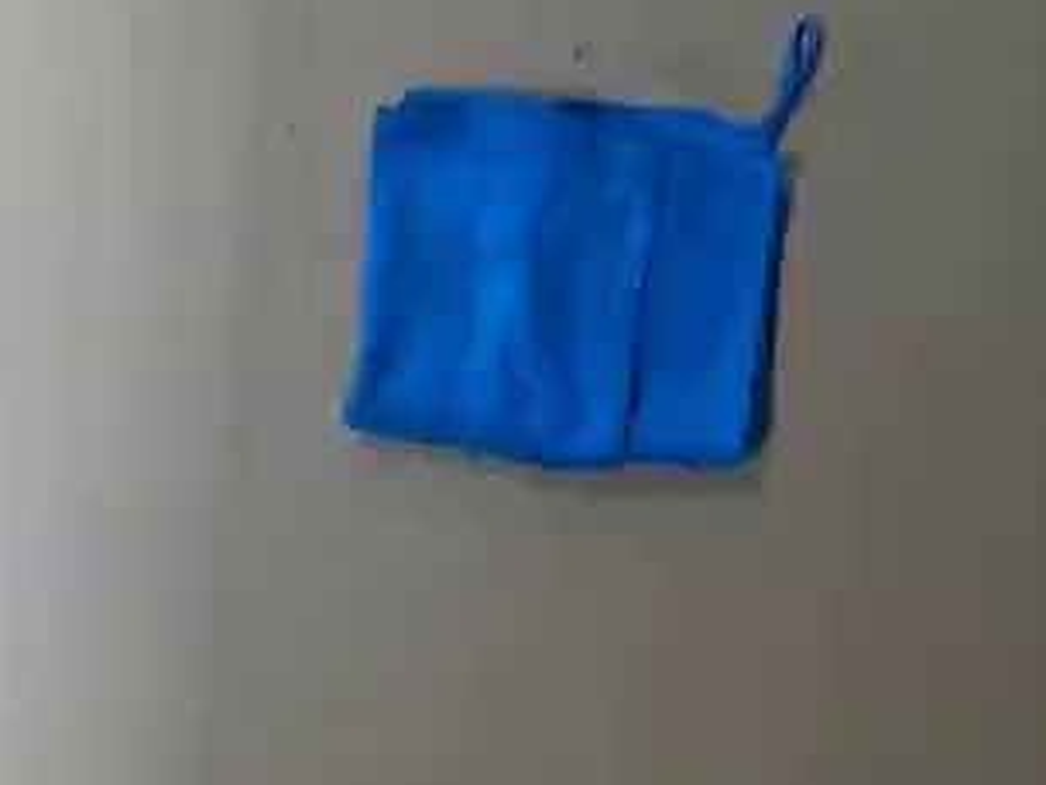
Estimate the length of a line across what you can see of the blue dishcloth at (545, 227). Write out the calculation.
Real size ~ 17.3 cm
Endpoints: (367, 209), (777, 251)
Apparent size = sqrt((777 - 367)**2 + (251 - 209)**2) = 412 px
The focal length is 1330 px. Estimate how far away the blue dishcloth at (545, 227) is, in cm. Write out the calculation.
Distance = focal length * real size / apparent size = 1330 * 17.3 / 412 = 55.8 cm
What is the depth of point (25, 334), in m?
0.575
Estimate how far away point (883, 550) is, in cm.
58.3
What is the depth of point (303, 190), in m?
0.562
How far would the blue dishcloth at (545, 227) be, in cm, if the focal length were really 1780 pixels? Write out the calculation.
Distance = focal length * real size / apparent size = 1780 * 17.3 / 412 = 74.7 cm
